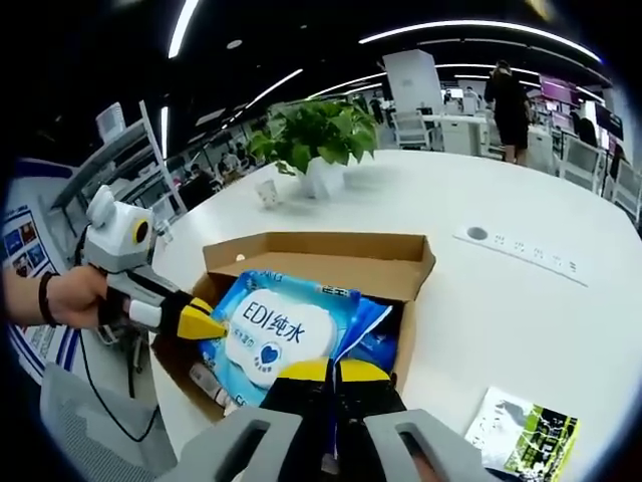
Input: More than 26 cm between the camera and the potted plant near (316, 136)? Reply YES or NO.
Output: YES
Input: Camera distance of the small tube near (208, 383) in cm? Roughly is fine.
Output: That's 20 cm.
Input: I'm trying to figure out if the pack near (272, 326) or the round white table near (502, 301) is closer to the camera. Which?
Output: The pack is nearer.
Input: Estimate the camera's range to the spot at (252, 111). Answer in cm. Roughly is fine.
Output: The depth is 466 cm.
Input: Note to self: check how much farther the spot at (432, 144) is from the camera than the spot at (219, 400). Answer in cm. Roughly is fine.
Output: Roughly 241 cm farther from the camera.
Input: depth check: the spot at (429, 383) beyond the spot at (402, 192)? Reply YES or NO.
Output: NO
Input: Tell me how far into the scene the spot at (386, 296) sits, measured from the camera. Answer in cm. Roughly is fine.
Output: Depth: 17 cm.
